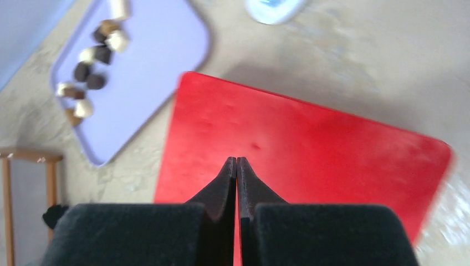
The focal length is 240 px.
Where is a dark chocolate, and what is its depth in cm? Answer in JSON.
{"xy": [82, 71], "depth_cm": 39.7}
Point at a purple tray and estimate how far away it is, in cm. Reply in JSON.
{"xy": [165, 30], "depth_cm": 34.1}
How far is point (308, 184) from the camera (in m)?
0.21
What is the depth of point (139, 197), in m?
0.39
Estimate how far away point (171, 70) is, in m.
0.34
